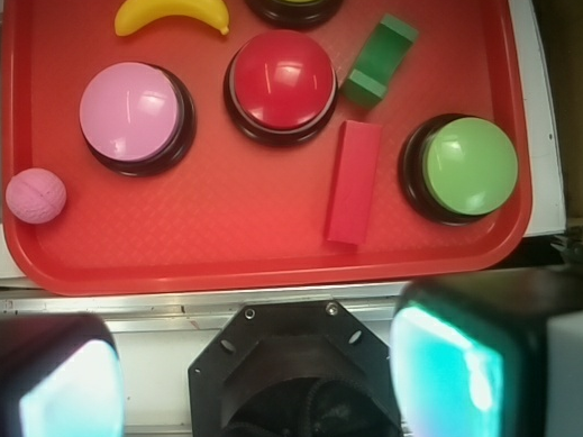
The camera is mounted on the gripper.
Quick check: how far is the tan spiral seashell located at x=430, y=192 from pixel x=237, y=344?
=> I don't see the tan spiral seashell anywhere in the frame.
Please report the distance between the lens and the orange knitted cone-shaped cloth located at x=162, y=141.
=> The camera can't see the orange knitted cone-shaped cloth from here.
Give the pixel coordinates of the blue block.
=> I don't see a blue block.
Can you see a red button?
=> yes
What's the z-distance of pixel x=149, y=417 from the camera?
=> 284 millimeters
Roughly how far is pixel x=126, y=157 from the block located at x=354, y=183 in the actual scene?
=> 168 millimeters
